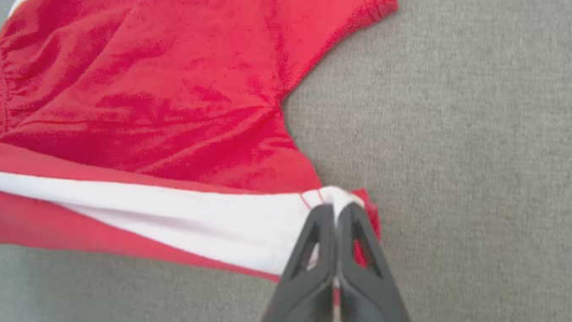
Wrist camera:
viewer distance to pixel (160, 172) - 0.263 meters
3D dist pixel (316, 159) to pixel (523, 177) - 0.116 meters
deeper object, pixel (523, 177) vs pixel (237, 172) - Pixel (237, 172)
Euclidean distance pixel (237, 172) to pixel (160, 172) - 0.048 meters
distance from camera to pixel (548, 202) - 0.191 meters
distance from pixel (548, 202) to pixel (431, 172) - 0.061 meters
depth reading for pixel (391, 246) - 0.215 meters
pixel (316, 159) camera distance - 0.246 meters
